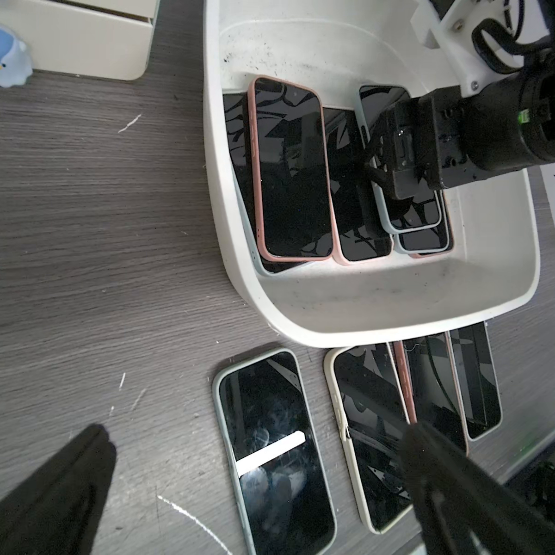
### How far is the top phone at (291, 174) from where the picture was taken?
26.5 centimeters.

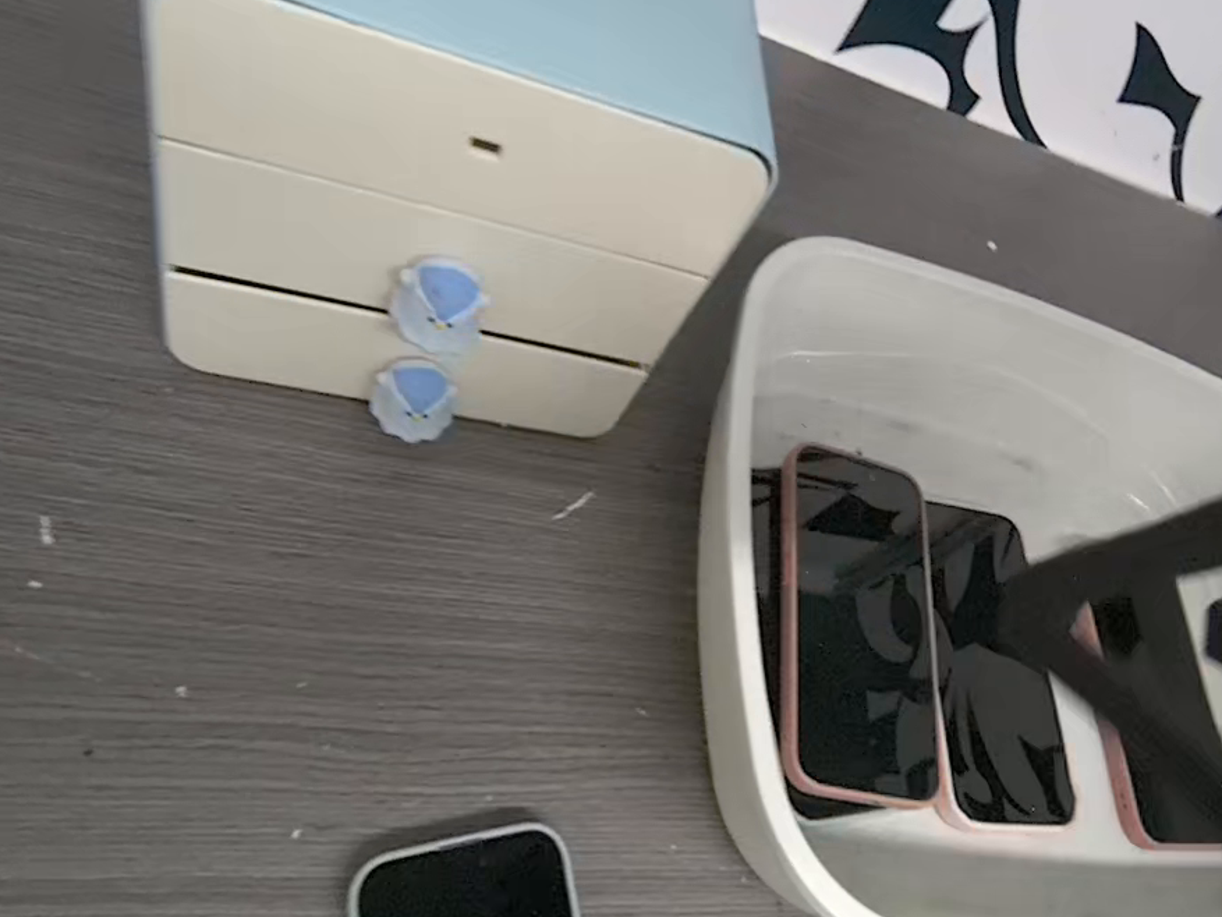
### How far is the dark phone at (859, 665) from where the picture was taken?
39.8 centimeters.

